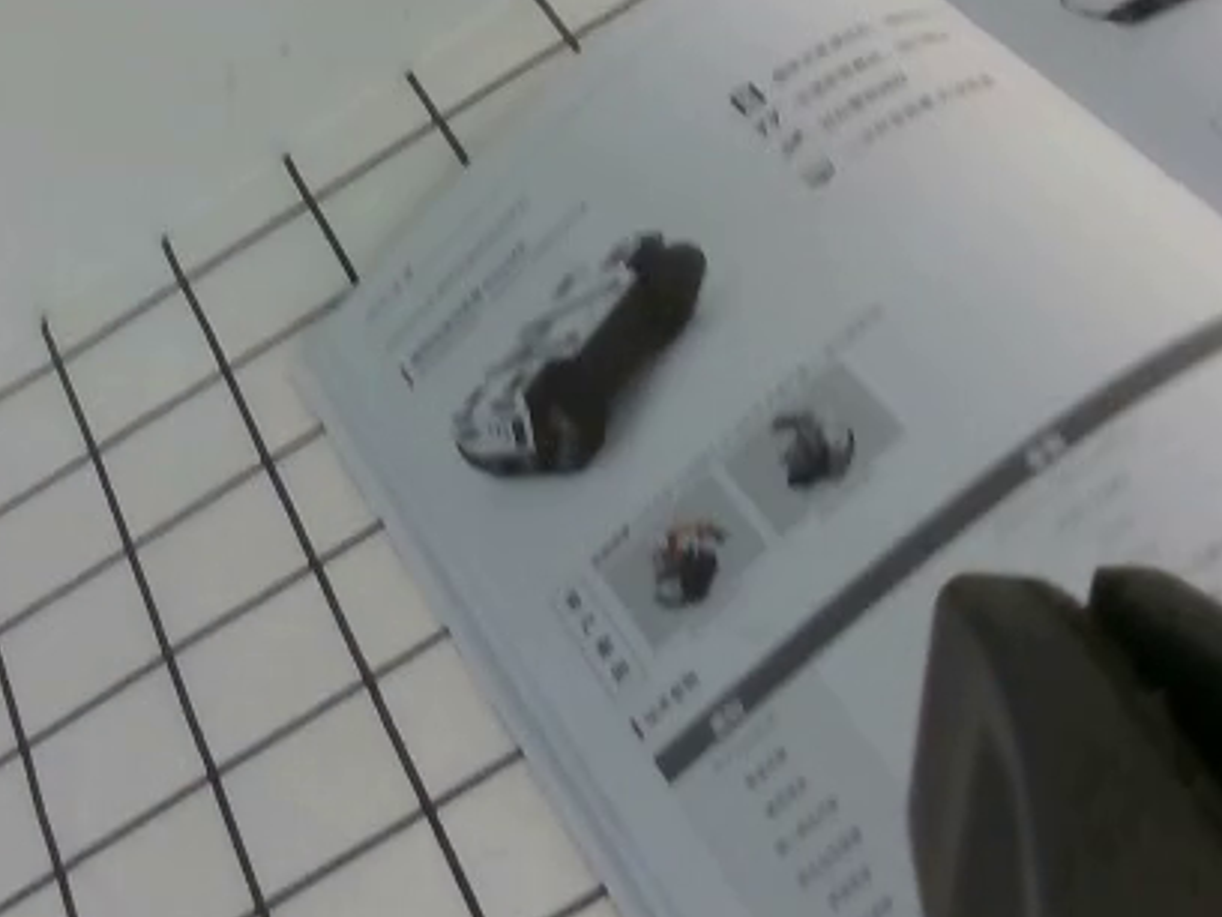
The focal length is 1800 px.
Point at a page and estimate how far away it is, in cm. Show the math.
Location: (974, 346)
Edge pixels: (487, 680), (1173, 186)
Apparent size = sqrt((1173 - 487)**2 + (680 - 186)**2) = 845 px
Actual size ~ 21.6 cm
Depth = focal length * actual size / apparent size = 1800 * 21.6 / 845 = 46.0 cm
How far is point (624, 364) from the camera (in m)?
0.481
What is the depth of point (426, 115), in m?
0.605
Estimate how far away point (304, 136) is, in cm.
60.5
